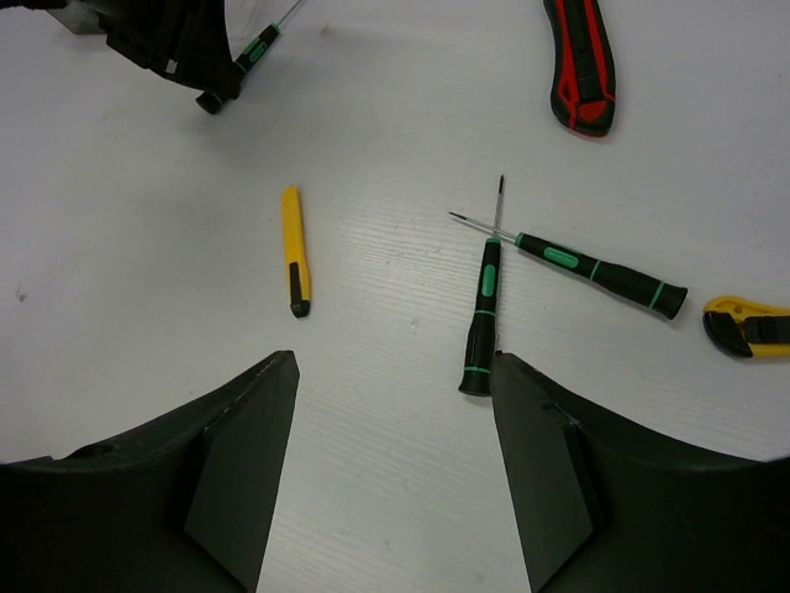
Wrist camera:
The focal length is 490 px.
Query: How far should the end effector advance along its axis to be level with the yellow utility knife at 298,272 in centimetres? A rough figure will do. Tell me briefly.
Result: Approximately 15 centimeters.
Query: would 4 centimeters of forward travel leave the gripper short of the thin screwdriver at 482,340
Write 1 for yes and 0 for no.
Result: 1
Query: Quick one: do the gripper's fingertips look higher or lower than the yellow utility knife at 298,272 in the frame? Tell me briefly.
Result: The gripper's fingertips are lower in the frame.
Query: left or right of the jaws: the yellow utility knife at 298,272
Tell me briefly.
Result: Going by the photo, left.
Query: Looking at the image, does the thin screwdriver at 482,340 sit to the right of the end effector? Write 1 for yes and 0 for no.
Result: 1
